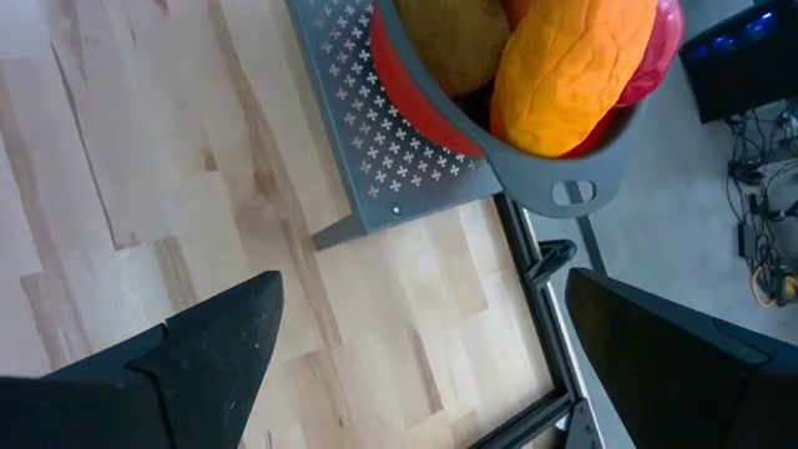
Operator: Determine the left-right offset of the brown kiwi from the fingertips. In centimetres, please. Count right as positive.
Robot: +1.8
Operator: I'd like the distance from the camera to the brown kiwi. In centimetres, please.
Robot: 18.9
Operator: Up or down in my own frame, to aim at the brown kiwi?
Robot: up
